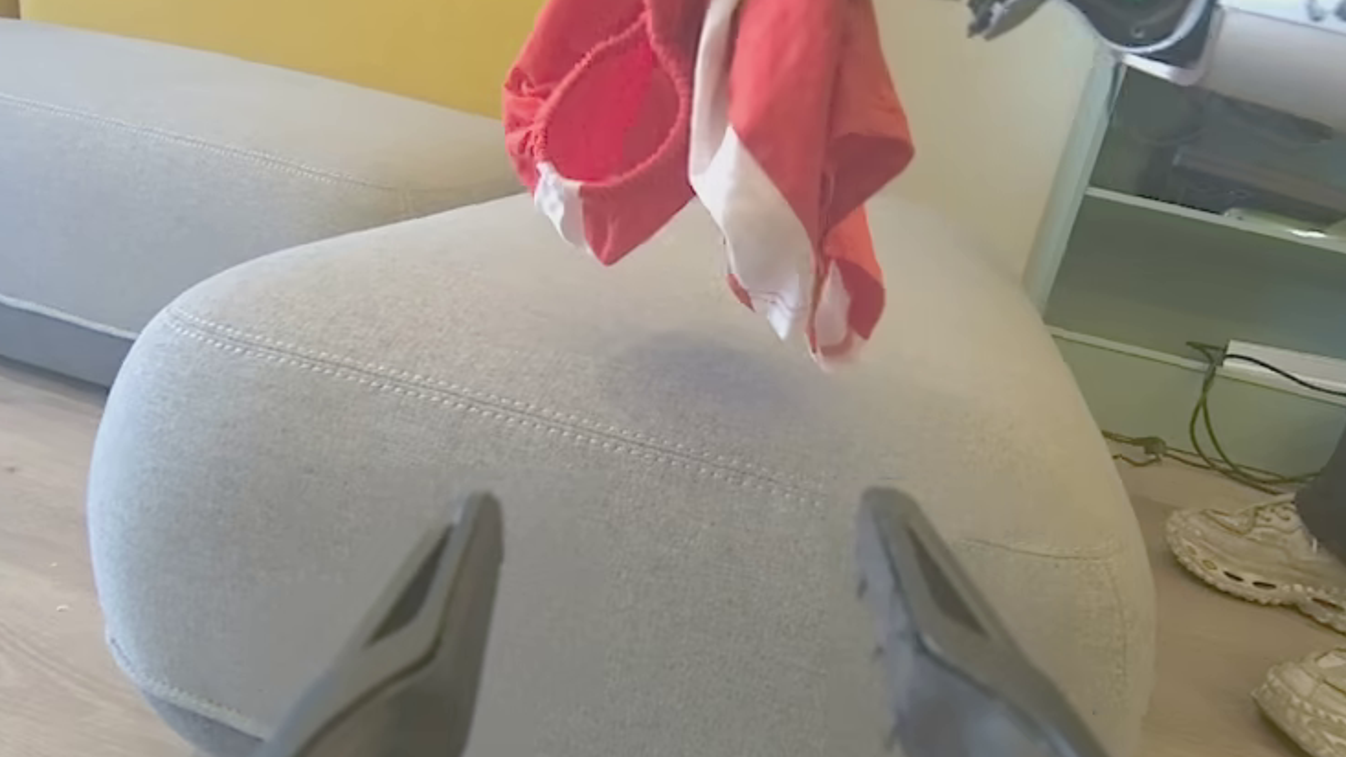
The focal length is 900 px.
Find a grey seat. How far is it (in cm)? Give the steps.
Location: (412, 364)
Edge pixels: (144, 336), (1145, 701)
Apparent span = sqrt((1145 - 144)**2 + (701 - 336)**2) = 1065 px
Physical span ~ 53.2 cm
Distance = focal length * physical span / apparent span = 900 * 53.2 / 1065 = 45.0 cm
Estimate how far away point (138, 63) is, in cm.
110.9
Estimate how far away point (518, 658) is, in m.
0.44
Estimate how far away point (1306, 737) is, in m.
0.83
